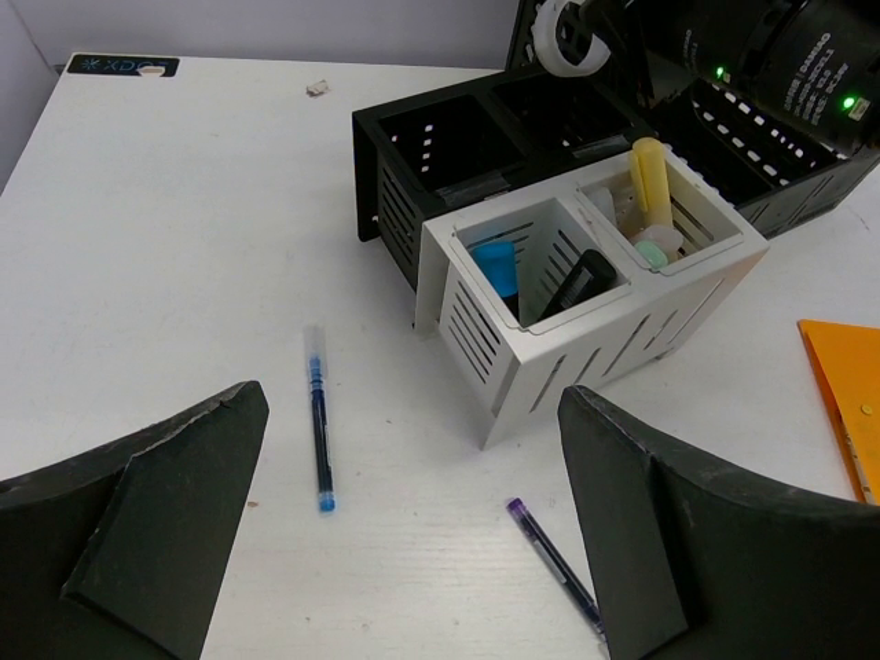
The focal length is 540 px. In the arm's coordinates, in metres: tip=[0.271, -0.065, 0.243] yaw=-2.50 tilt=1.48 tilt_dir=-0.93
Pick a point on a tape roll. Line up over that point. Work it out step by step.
Tape roll: at (550, 52)
Spot straight below the gripper: (385, 564)
Error right in the image ≈ 0.084 m
Error up in the image ≈ 0.274 m
Image right, in the arm's axes = (cos(yaw), sin(yaw)) = (cos(-2.50), sin(-2.50)) = (-0.801, -0.598)
Image up, in the arm's axes = (-sin(yaw), cos(yaw)) = (0.598, -0.801)
Move = error right × image right + error up × image up = 0.084 × (-0.801, -0.598) + 0.274 × (0.598, -0.801) = (0.097, -0.270) m
New position = tip + move = (0.271, -0.065) + (0.097, -0.270) = (0.368, -0.335) m
Length of the move = √(0.097² + (-0.270)²) = 0.287 m
Lined up before the move (within 0.02 m)? 0.287 ≥ 0.02, so no
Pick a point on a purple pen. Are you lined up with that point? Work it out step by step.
Purple pen: at (550, 557)
Spot straight below the gripper: (385, 564)
Error right in the image ≈ 0.104 m
Error up in the image ≈ 0.006 m
Image right, in the arm's axes = (cos(yaw), sin(yaw)) = (cos(-2.50), sin(-2.50)) = (-0.801, -0.598)
Image up, in the arm's axes = (-sin(yaw), cos(yaw)) = (0.598, -0.801)
Move = error right × image right + error up × image up = 0.104 × (-0.801, -0.598) + 0.006 × (0.598, -0.801) = (-0.080, -0.067) m
New position = tip + move = (0.271, -0.065) + (-0.080, -0.067) = (0.191, -0.132) m
Length of the move = √((-0.080)² + (-0.067)²) = 0.104 m
Lined up (within 0.02 m)? 0.104 ≥ 0.02, so no
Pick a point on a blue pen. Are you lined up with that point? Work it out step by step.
Blue pen: at (319, 437)
Spot straight below the gripper: (385, 564)
Error right in the image ≈ -0.051 m
Error up in the image ≈ 0.079 m
Image right, in the arm's axes = (cos(yaw), sin(yaw)) = (cos(-2.50), sin(-2.50)) = (-0.801, -0.598)
Image up, in the arm's axes = (-sin(yaw), cos(yaw)) = (0.598, -0.801)
Move = error right × image right + error up × image up = -0.051 × (-0.801, -0.598) + 0.079 × (0.598, -0.801) = (0.088, -0.033) m
New position = tip + move = (0.271, -0.065) + (0.088, -0.033) = (0.359, -0.098) m
Length of the move = √(0.088² + (-0.033)²) = 0.094 m
Lined up (within 0.02 m)? 0.094 ≥ 0.02, so no
